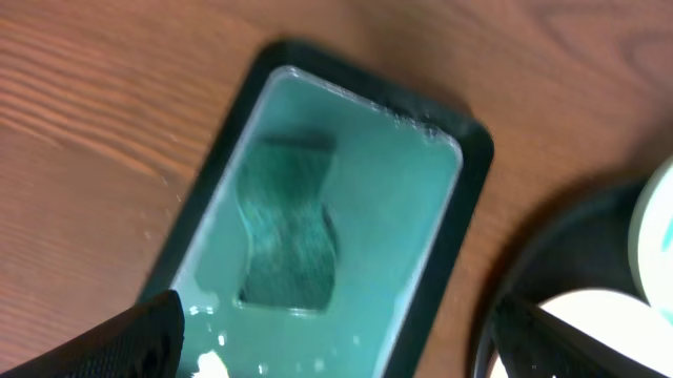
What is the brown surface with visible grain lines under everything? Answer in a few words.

A wooden tabletop or similar surface

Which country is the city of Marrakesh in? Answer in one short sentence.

Marrakesh is in Morocco.

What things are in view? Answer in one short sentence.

There is a black-rimmed rectangular container with a green sponge-like item in it, a dark container with white round dishes, dark gripper fingers and a brown wooden surface.

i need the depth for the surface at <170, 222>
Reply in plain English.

26.0 centimeters from the camera.

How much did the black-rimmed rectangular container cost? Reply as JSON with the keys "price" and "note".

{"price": null, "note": "The photo doesn't show what the container cost, so I can't tell."}

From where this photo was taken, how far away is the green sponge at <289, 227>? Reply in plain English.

Maybe 26.4 centimeters.

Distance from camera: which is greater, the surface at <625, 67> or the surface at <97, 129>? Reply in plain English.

The surface at <625, 67>, it's more distant.

